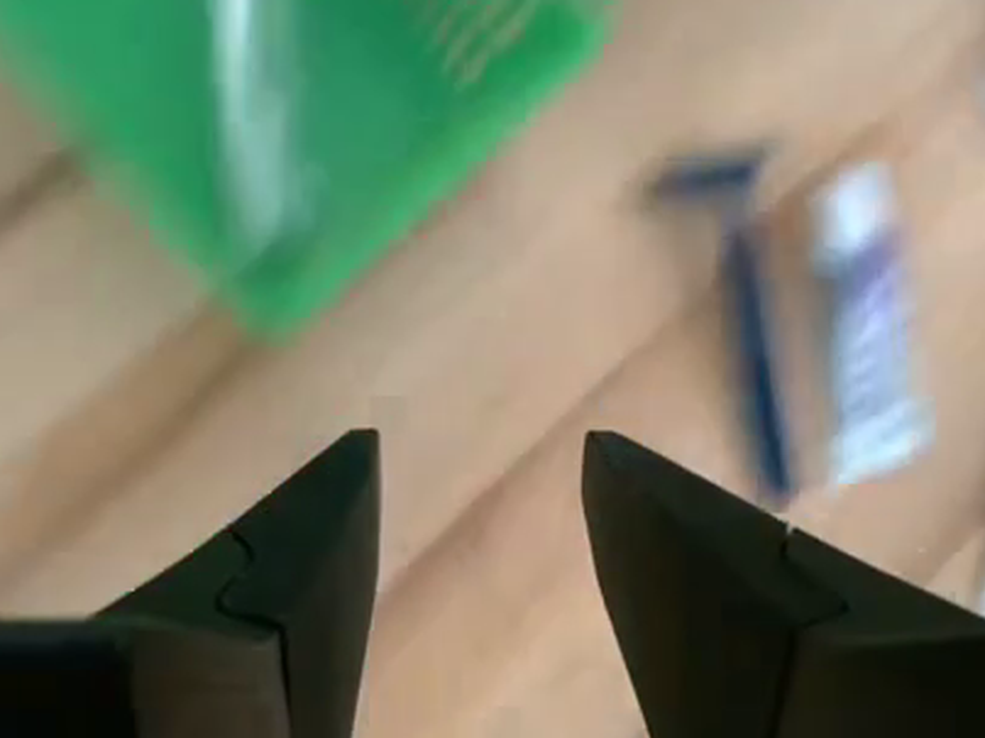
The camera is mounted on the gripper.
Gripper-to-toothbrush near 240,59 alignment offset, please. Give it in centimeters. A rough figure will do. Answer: Left by 6 cm, up by 5 cm.
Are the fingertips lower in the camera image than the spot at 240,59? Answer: Yes.
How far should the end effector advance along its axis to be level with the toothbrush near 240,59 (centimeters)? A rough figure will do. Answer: 13 cm.
